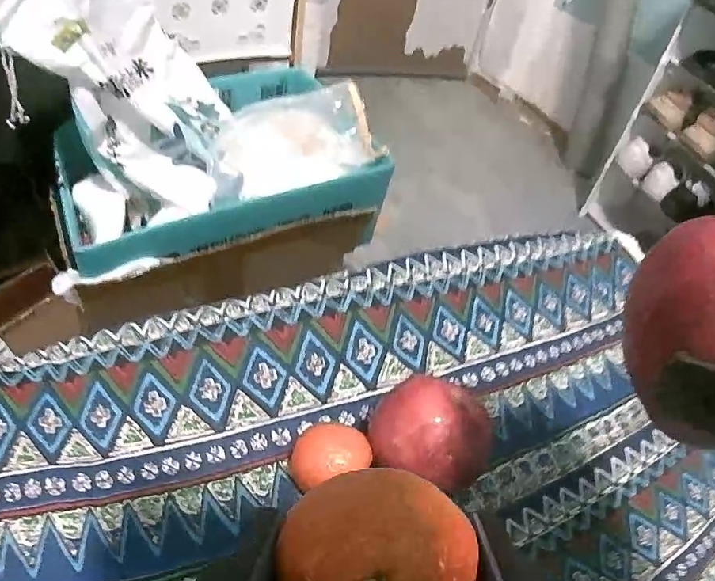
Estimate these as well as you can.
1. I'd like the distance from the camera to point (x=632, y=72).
115.9 cm or so.
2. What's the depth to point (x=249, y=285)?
Roughly 53.0 cm from the viewpoint.
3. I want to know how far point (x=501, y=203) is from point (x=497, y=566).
approx 118.4 cm
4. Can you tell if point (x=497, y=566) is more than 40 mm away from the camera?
yes
